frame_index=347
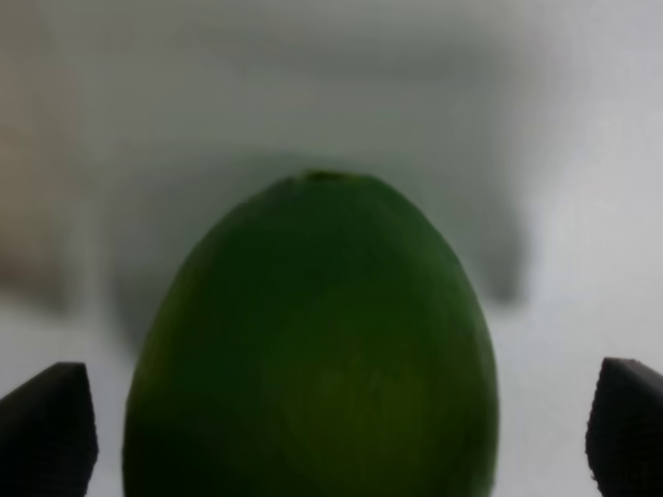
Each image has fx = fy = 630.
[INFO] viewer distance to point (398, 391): 0.099 metres
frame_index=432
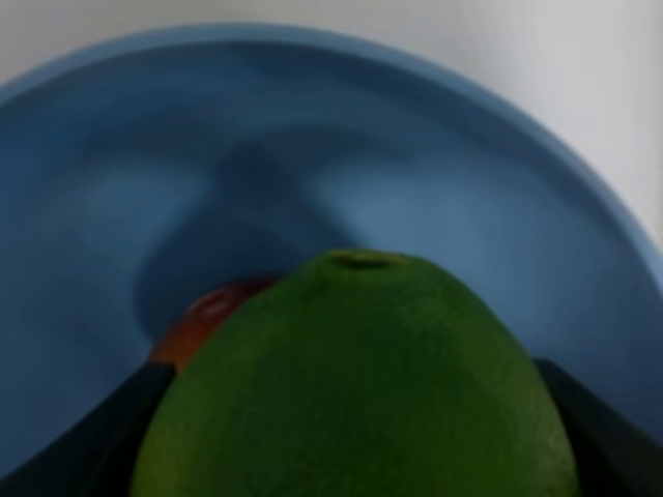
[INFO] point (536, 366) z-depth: 0.115 metres
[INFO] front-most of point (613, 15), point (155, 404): point (155, 404)
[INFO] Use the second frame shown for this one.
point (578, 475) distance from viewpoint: 0.093 metres
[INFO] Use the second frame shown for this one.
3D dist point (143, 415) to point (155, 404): 0.004 metres
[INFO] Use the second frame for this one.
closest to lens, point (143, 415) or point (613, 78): point (143, 415)
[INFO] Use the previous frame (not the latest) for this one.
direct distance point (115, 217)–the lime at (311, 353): 0.067 metres
